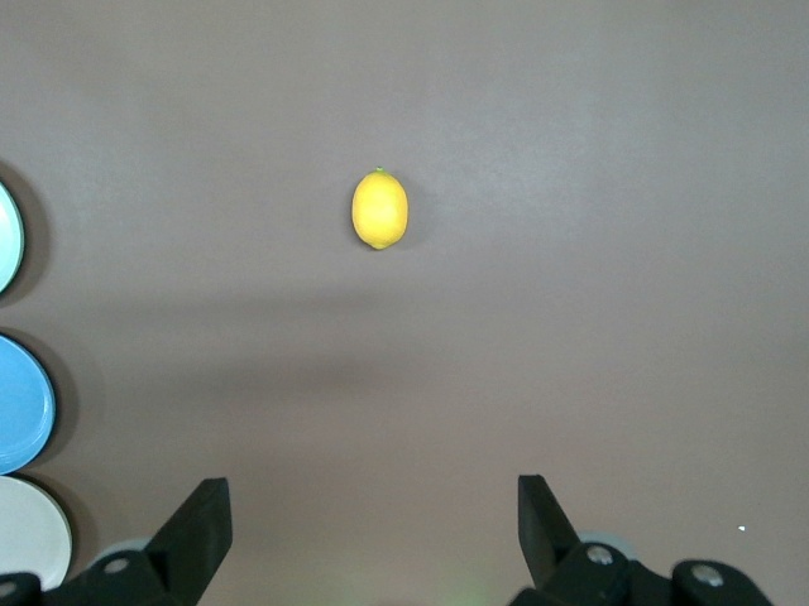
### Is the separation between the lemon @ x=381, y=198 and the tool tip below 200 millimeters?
No.

